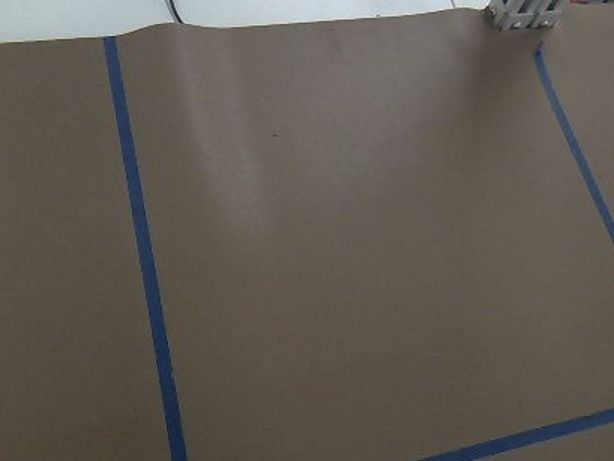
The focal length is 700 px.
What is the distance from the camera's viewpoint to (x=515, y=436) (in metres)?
0.52

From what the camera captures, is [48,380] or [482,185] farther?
[482,185]

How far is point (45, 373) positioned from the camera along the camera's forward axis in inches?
18.84

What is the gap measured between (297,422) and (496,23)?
0.43 m

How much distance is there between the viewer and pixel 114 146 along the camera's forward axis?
22.03 inches

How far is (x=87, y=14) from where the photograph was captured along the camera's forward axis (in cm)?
73.7

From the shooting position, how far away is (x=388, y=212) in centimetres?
57.6

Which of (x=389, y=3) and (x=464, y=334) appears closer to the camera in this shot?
(x=464, y=334)

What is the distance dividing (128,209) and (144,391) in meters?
0.14

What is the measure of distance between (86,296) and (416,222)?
0.26 m

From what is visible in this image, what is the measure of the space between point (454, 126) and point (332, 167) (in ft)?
0.41

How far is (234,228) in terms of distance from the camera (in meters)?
0.55

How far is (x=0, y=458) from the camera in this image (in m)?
0.45

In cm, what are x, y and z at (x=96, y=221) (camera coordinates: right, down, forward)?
(-15.7, -0.7, 53.1)

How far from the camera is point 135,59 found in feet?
1.96

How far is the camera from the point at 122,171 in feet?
1.81

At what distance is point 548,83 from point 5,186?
49.1cm

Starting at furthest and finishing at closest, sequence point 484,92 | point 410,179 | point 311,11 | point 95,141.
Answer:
point 311,11, point 484,92, point 410,179, point 95,141

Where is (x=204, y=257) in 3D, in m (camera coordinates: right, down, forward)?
(-0.077, 0.020, 0.533)

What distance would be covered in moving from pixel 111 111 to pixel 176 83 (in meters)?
0.06

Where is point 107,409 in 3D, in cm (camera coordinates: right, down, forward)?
(-13.4, 12.0, 47.5)

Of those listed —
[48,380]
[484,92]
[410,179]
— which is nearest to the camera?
[48,380]

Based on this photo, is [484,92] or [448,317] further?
[484,92]
